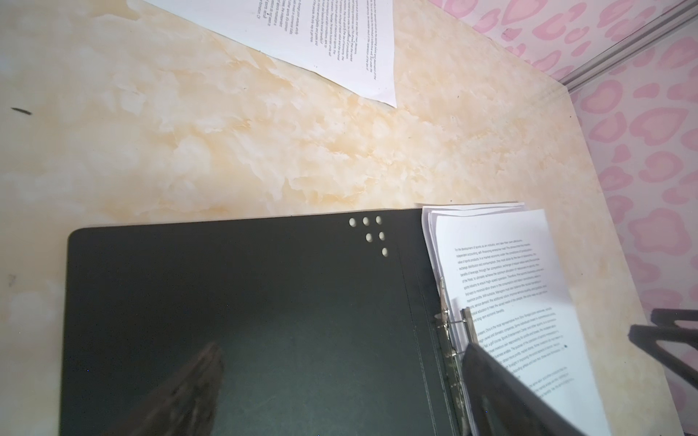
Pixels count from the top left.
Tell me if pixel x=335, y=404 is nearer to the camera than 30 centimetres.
Yes
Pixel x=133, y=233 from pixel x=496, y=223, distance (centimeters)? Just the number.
38.0
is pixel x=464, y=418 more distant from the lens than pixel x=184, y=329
Yes
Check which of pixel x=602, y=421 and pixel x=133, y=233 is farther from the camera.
pixel x=602, y=421
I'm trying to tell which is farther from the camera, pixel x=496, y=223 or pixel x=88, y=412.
pixel x=496, y=223
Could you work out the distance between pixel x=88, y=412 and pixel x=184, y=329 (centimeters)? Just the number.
5.1
